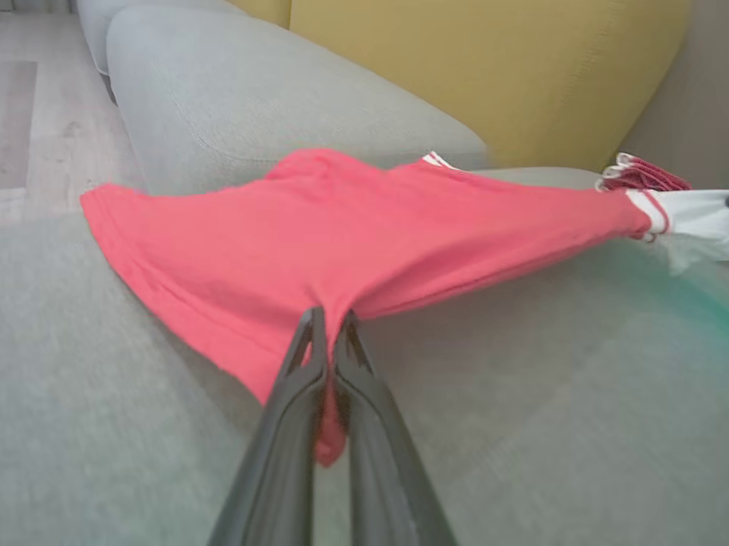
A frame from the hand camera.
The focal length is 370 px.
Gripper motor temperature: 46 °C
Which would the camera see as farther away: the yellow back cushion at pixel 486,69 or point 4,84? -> Point 4,84
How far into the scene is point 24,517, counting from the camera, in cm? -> 10 cm
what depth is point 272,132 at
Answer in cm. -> 49 cm
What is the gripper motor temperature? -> 46 °C
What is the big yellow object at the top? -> It is a cushion on the sofa.
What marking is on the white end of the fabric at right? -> A red stripe
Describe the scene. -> A gripper pinches a coral-red piece of fabric with white trim above a grey sofa seat. A large yellow cushion rests behind it, next to a rounded grey part of the sofa. Pale wood-look flooring shows at the upper left.
